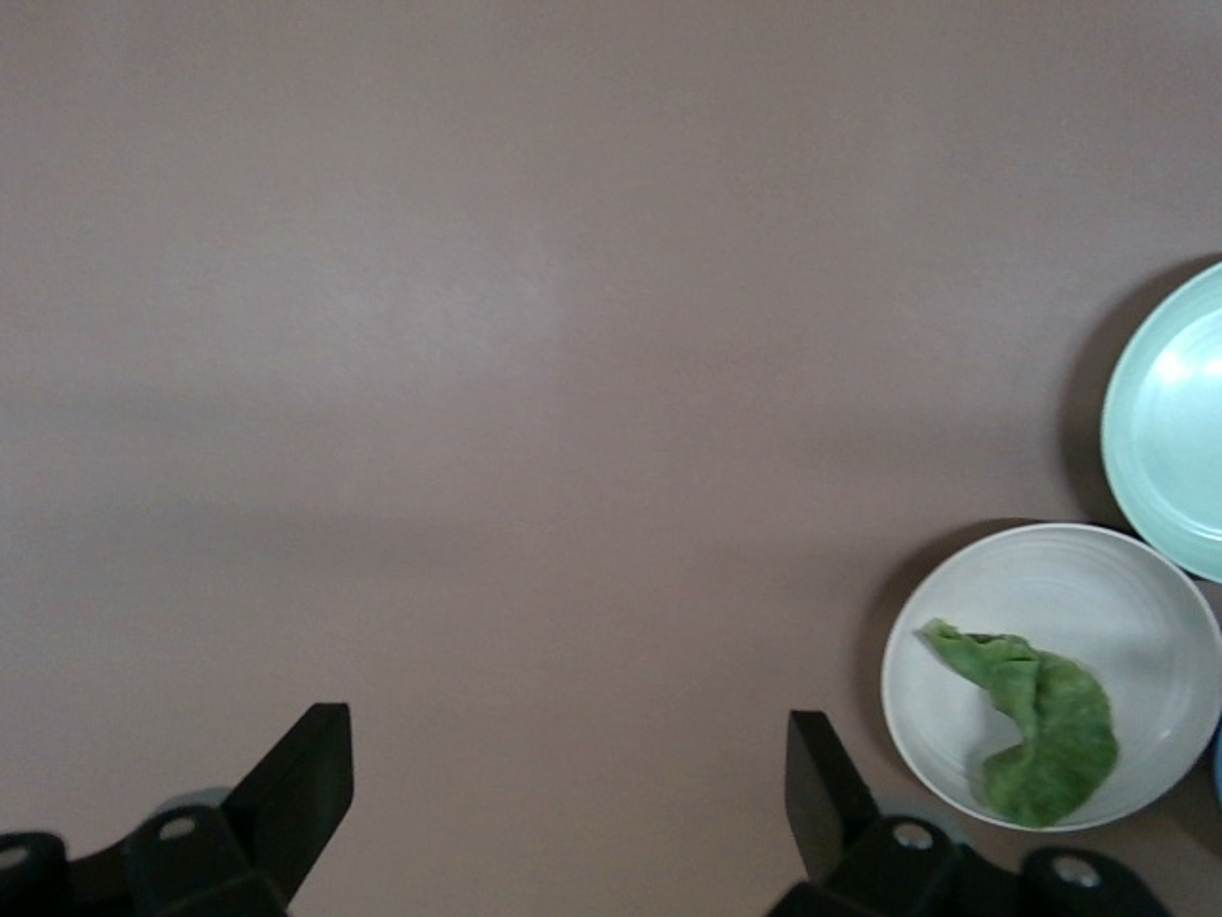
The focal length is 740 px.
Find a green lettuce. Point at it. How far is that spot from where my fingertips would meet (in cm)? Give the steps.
Where the fingertips would meet: pixel (570, 746), depth ≈ 16.4 cm
Green lettuce: pixel (1041, 778), depth ≈ 46.0 cm
Ahead = object depth − fingertip depth = 46.0 − 16.4 = 29.6 cm
Right of the fingertips ≈ 27.7 cm
Down from the fingertips ≈ 13.3 cm
Distance = √(ahead² + right² + down²) = √(29.6² + 27.7² + 13.3²) = 42.7 cm
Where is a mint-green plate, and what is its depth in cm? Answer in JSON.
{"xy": [1165, 392], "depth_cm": 43.2}
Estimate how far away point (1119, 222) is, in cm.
43.3
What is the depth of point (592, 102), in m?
0.456
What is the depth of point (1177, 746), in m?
0.448
